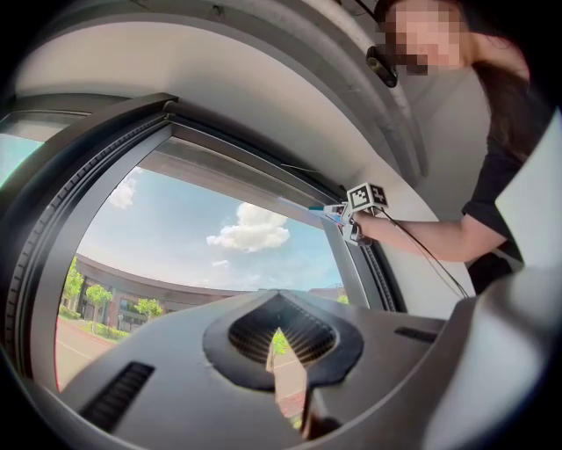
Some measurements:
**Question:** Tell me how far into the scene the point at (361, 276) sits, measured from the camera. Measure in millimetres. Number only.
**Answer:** 456

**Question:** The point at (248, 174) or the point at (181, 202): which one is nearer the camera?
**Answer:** point at (181, 202)

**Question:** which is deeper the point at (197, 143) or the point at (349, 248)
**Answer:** point at (349, 248)

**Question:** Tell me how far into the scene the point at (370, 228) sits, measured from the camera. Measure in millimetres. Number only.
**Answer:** 307

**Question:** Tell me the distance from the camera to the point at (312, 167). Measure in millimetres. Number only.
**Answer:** 595

